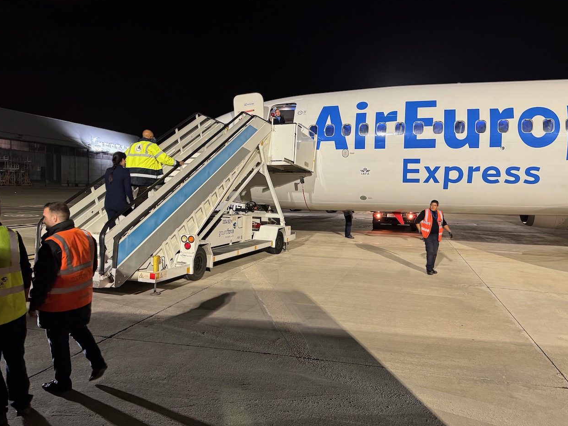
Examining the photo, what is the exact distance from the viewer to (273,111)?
41.2 ft

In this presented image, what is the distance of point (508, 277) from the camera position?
8376 millimetres

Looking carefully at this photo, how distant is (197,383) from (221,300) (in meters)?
2.71

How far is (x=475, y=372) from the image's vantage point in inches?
164

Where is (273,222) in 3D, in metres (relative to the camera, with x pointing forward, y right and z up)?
(11.29, -0.28, -0.26)

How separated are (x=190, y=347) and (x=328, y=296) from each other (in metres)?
2.78

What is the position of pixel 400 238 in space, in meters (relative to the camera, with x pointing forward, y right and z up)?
(14.40, 4.22, -0.93)

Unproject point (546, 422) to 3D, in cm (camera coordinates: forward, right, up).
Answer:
(328, 219, -174)

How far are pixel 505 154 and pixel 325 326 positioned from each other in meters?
7.63

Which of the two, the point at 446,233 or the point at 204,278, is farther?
the point at 446,233

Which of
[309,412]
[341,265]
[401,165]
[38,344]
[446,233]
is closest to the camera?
[309,412]

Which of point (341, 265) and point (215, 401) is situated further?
point (341, 265)

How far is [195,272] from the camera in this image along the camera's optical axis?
7.81 metres

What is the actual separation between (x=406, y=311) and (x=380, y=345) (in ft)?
4.74

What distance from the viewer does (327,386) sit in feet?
12.7

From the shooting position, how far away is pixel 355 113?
37.7 feet

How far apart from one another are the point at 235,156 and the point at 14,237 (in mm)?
6081

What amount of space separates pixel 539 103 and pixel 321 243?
6.99m

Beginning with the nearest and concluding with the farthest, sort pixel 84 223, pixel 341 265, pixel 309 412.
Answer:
pixel 309 412, pixel 84 223, pixel 341 265

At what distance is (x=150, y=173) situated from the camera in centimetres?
783

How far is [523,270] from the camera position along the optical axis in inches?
355

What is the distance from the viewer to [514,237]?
15.0 metres

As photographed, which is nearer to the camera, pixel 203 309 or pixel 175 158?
pixel 203 309
